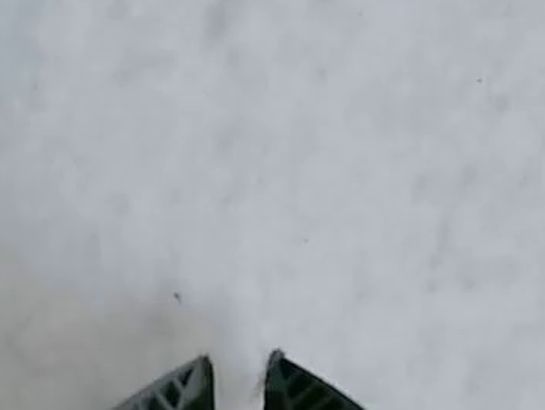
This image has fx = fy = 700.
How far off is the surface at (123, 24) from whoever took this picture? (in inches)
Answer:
Around 6.5 in.
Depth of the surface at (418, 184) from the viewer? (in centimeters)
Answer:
15.2 cm from the camera.
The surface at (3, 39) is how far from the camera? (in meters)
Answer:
About 0.164 m.
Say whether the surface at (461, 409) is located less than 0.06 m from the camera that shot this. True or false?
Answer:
false
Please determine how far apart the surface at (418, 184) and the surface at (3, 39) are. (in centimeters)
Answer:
Looks like 10.0 cm.
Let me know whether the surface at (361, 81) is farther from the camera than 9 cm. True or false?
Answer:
true
